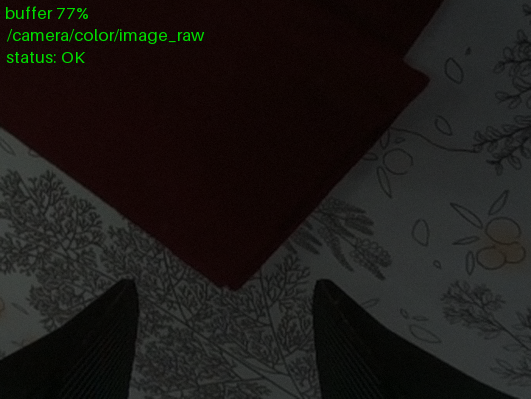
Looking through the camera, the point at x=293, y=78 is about 16.9 centimeters away.
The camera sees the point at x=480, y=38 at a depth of 15.8 centimeters.
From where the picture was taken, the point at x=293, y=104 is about 17.2 centimeters away.
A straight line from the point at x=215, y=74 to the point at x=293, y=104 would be 2.4 centimeters long.
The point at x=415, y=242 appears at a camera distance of 18.8 centimeters.
